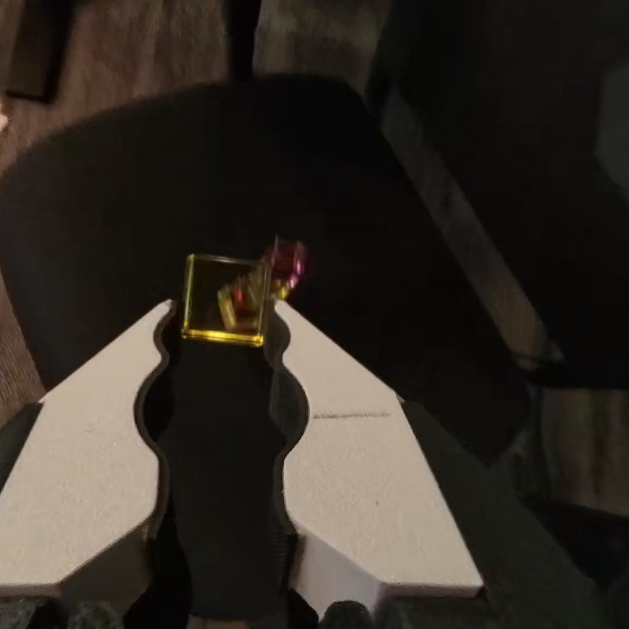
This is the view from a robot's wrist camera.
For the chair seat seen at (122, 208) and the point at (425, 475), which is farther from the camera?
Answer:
The chair seat seen at (122, 208).
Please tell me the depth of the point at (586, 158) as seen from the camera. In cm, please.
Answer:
Depth: 47.2 centimetres.
